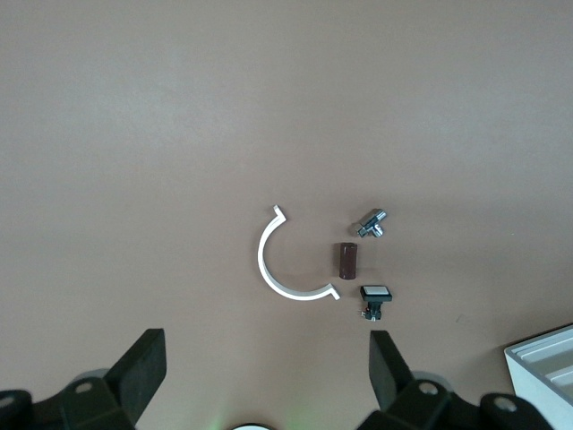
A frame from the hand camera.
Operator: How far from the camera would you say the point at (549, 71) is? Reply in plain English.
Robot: The point at (549, 71) sits about 582 mm away.
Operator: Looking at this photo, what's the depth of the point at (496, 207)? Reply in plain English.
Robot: The point at (496, 207) sits about 624 mm away.
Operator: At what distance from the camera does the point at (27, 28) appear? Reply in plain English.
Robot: Somewhere near 542 mm.
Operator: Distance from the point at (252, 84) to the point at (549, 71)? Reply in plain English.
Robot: ~502 mm
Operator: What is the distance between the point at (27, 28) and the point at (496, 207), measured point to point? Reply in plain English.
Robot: They're about 838 mm apart.
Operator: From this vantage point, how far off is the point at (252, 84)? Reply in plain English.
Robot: Around 569 mm.
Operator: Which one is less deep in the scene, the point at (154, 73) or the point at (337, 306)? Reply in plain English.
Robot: Pretty sure it's the point at (154, 73).
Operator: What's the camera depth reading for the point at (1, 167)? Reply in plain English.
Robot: Maybe 580 mm.
